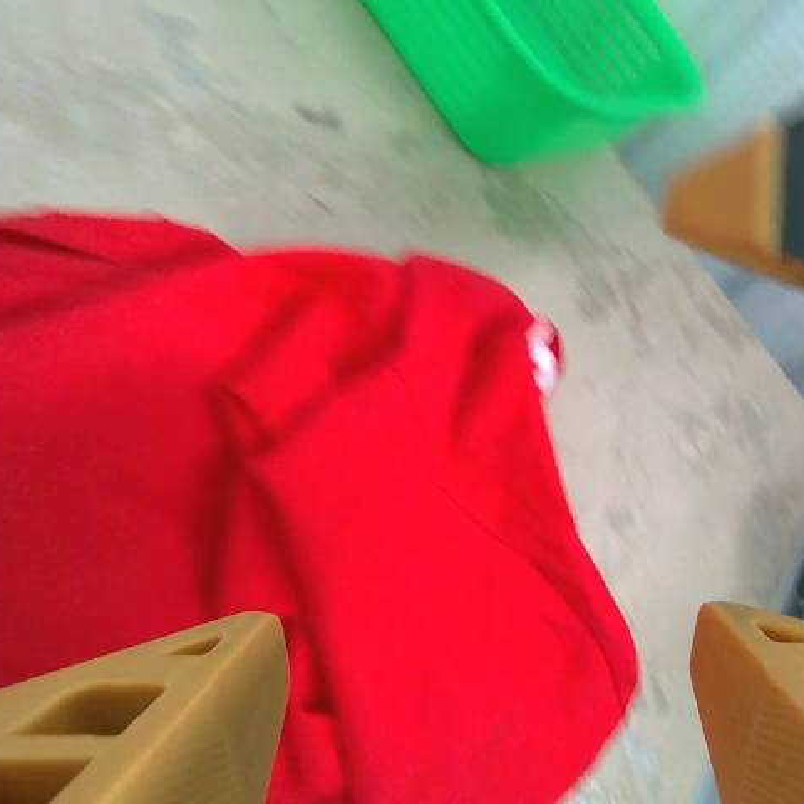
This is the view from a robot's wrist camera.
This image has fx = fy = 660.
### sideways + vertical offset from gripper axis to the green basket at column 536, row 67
right 1.2in / up 3.1in

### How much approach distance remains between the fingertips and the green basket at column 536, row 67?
about 14.5in

